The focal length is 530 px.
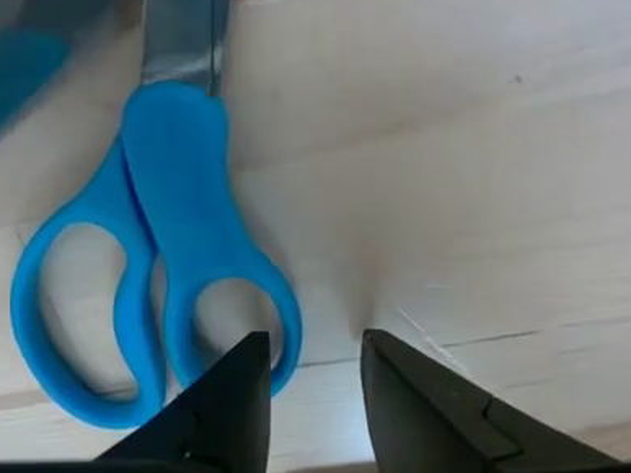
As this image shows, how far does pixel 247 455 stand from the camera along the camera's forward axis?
0.067 metres

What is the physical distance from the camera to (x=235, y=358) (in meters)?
0.087

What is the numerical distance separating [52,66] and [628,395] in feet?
0.458

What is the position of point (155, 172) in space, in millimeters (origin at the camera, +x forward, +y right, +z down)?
(91, -28, -11)

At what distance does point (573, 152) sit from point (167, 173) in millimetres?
74

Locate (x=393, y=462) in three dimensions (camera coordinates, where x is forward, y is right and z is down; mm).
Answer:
(85, 13, 37)

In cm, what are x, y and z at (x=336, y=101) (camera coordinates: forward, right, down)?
(9.6, 0.4, -2.4)

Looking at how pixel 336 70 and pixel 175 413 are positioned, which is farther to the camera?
pixel 336 70

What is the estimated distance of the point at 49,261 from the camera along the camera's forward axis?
104 millimetres

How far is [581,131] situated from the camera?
0.100 m

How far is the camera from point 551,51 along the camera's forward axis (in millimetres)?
94

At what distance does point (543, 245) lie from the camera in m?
0.109

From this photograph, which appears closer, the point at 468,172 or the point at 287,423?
the point at 468,172

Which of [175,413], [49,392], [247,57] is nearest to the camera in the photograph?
[175,413]

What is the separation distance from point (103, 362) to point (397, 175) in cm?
7.6

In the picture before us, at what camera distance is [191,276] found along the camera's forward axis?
0.100 meters

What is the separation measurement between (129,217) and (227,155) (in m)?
0.022

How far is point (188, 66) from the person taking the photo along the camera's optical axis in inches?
3.44

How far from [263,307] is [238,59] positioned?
1.94 inches

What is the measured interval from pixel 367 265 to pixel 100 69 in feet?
0.204

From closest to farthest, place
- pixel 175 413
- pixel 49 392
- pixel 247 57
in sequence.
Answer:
pixel 175 413, pixel 247 57, pixel 49 392

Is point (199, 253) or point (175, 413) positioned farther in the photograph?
point (199, 253)

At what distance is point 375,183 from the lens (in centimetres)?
10.2
